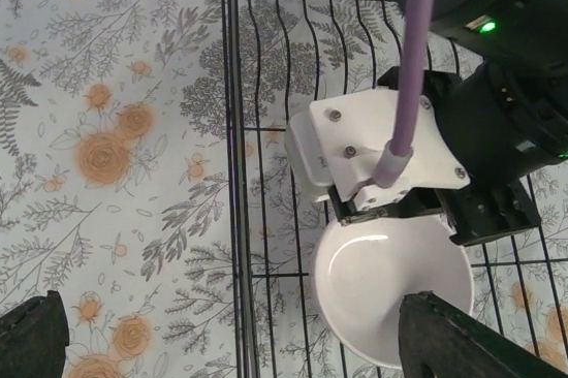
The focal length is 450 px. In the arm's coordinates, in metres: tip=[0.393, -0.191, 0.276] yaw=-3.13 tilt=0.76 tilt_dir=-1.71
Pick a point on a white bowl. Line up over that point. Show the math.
White bowl: at (386, 258)
Spot straight below the gripper: (186, 305)
Offset right in the picture ≈ 0.140 m
Offset up in the picture ≈ 0.031 m
Picture right, in the arm's axes = (cos(yaw), sin(yaw)) = (cos(-3.13), sin(-3.13)) = (-1.000, -0.012)
Picture up, in the arm's axes = (-sin(yaw), cos(yaw)) = (0.012, -1.000)
Move = offset right · picture right + offset up · picture up = 0.140 · (-1.000, -0.012) + 0.031 · (0.012, -1.000) = (-0.140, -0.033) m
Target = tip + move = (0.393, -0.191) + (-0.140, -0.033) = (0.253, -0.224) m
Length of the move = √((-0.140)² + (-0.033)²) = 0.144 m
Already lined up (within 0.02 m)? 0.144 ≥ 0.02, so no
